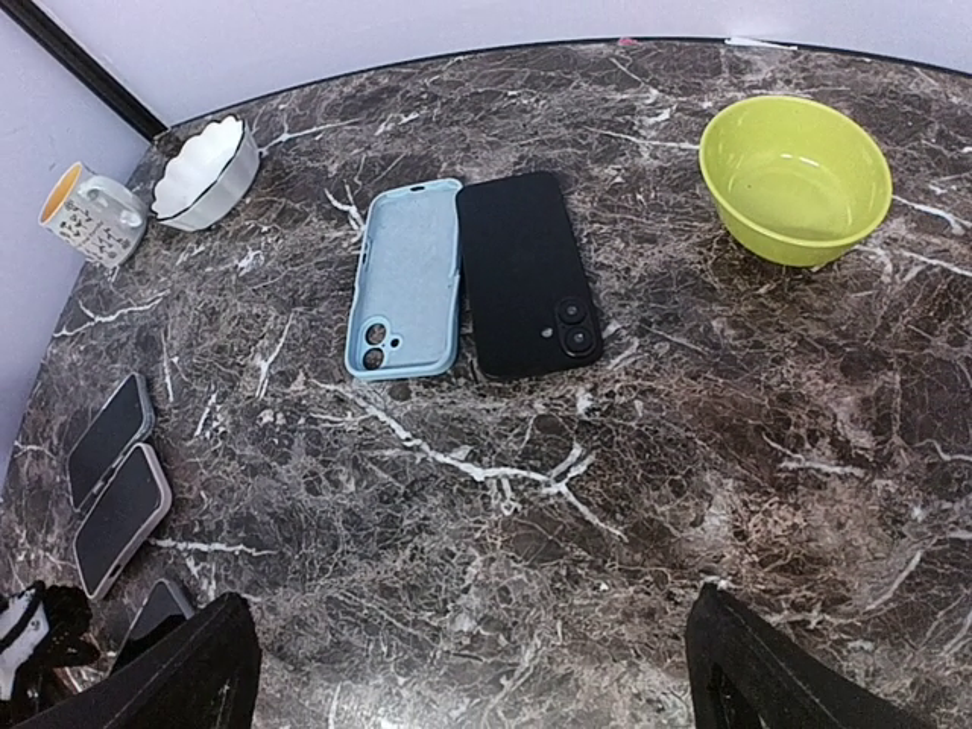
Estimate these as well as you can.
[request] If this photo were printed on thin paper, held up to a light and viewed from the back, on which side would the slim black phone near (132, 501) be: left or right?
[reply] Right
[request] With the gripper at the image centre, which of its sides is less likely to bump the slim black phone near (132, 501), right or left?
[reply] Right
